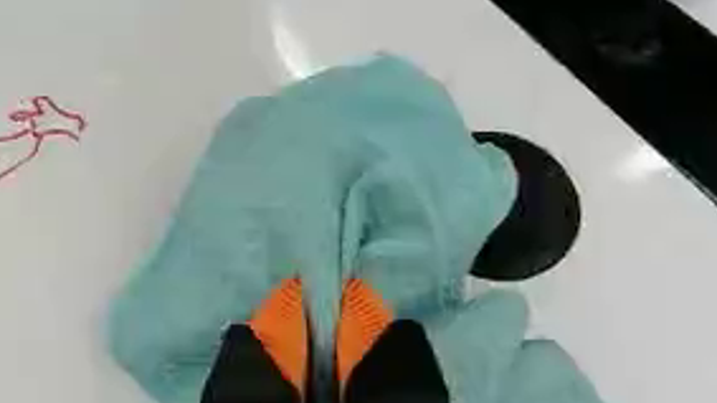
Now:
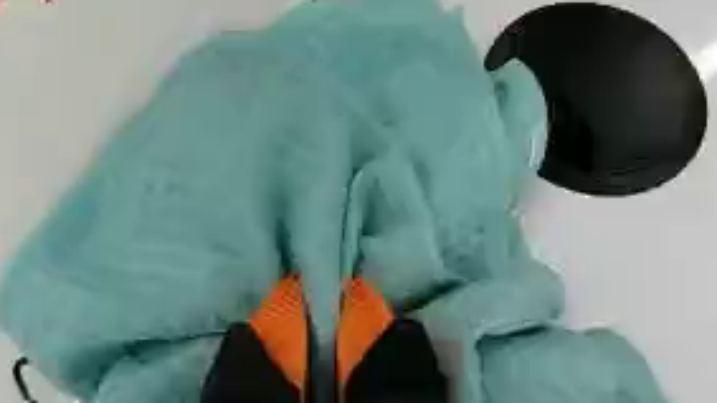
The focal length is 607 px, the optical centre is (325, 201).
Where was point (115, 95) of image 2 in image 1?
[130, 211]
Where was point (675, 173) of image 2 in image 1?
[561, 255]
